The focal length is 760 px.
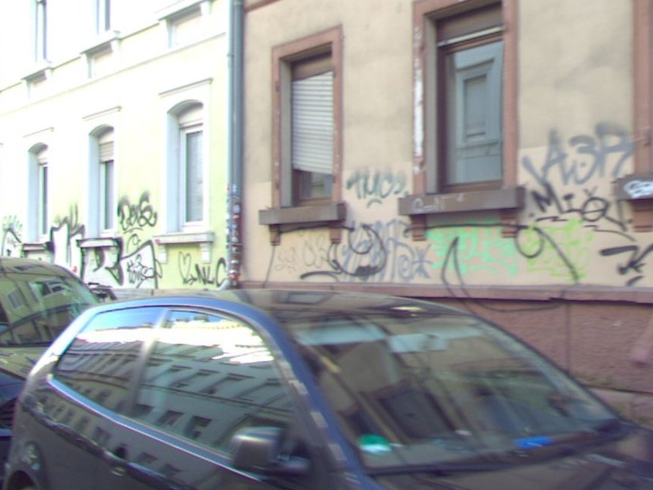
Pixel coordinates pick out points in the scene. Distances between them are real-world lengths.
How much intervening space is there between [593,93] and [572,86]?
0.77 ft

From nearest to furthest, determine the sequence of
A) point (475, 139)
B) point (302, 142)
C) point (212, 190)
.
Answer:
point (475, 139), point (302, 142), point (212, 190)

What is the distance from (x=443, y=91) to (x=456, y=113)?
1.12 feet

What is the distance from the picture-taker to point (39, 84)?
1582 cm

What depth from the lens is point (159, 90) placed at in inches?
471

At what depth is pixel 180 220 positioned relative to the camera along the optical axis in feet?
38.8

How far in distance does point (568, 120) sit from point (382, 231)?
2483 millimetres

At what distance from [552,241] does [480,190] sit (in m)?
1.15

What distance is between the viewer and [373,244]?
8.16m

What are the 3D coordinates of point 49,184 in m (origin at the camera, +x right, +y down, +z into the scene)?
(-4.93, -1.06, 15.10)

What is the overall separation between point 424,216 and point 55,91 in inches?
385

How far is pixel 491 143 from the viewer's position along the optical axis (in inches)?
338

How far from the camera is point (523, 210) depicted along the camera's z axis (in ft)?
21.9

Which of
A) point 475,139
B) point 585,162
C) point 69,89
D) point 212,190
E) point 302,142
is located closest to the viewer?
point 585,162

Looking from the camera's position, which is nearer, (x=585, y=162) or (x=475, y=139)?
(x=585, y=162)

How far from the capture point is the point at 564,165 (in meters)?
6.35

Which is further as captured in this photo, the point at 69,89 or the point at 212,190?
the point at 69,89

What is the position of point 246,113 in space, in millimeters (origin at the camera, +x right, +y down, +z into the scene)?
(-979, -1642, 10145)

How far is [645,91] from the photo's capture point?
5.72 meters

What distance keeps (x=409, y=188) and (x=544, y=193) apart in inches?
66.7

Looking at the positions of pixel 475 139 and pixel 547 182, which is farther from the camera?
pixel 475 139

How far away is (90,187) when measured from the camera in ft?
45.7

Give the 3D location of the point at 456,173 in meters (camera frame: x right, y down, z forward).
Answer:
(1.40, -0.74, 8.01)
